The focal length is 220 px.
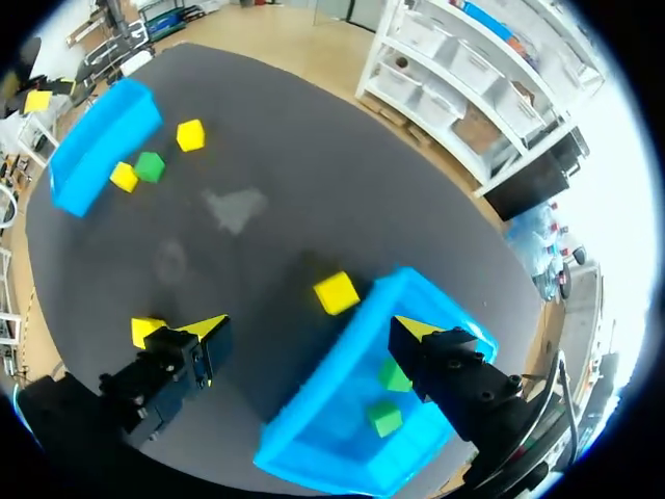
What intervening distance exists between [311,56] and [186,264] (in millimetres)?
2049

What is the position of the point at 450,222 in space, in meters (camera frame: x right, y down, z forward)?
(0.185, -0.028, 0.272)

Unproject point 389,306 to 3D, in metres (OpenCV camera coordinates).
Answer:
(0.054, 0.049, 0.160)

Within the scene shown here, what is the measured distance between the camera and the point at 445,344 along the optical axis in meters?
0.064

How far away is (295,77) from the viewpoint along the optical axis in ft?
1.037

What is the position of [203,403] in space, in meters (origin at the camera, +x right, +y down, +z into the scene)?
(-0.131, 0.182, 0.172)

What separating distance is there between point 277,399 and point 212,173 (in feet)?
0.910

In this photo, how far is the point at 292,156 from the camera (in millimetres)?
265

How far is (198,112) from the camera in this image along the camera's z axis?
27.1 centimetres

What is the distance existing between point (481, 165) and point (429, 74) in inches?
26.89

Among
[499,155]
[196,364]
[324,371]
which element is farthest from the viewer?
[499,155]

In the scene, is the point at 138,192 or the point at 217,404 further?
the point at 138,192

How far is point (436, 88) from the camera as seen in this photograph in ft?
3.022

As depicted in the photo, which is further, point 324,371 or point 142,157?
point 142,157

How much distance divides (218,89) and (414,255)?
0.413m

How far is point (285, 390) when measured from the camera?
0.192 meters

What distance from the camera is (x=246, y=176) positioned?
250mm

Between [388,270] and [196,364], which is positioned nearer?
[196,364]

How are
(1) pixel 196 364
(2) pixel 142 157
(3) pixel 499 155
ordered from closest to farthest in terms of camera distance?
(1) pixel 196 364 → (2) pixel 142 157 → (3) pixel 499 155

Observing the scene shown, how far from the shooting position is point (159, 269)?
206mm

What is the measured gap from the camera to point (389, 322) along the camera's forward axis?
8.58 inches

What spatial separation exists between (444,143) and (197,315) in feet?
4.831

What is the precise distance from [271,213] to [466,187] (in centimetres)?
148.0
